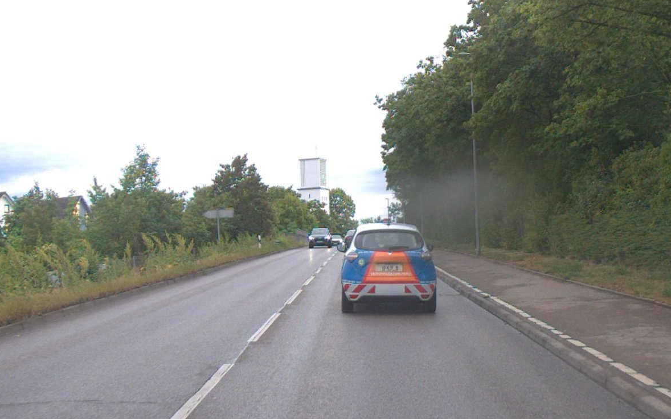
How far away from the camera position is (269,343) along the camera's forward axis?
12.1 m

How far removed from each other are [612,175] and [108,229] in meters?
33.7

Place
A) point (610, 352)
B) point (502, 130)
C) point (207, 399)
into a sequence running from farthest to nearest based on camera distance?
point (502, 130), point (610, 352), point (207, 399)

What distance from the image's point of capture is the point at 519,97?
29.3 m

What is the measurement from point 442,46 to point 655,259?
113 feet

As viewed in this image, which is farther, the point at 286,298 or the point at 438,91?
the point at 438,91

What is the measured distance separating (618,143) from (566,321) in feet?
53.9

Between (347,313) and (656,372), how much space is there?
770 centimetres

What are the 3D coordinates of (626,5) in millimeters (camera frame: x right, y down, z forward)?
(6314, -4225, 19714)

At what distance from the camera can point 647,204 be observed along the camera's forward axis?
21.3 metres

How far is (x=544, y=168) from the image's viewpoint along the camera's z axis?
35.6 m

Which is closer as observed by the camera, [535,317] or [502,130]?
[535,317]

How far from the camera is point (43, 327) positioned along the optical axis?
14859 mm

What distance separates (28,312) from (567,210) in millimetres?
19727

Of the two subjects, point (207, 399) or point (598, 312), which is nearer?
point (207, 399)

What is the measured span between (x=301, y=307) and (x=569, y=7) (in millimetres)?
8551

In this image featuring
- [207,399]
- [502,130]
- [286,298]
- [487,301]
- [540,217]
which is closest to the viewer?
[207,399]

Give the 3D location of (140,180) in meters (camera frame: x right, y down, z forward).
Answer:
(-11.64, -1.67, 55.94)

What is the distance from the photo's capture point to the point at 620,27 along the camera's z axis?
868 inches

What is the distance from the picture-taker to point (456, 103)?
161 feet

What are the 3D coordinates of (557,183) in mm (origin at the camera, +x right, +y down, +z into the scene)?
(8275, -937, 33833)

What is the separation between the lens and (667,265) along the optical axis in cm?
1824

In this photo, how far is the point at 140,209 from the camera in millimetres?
53451
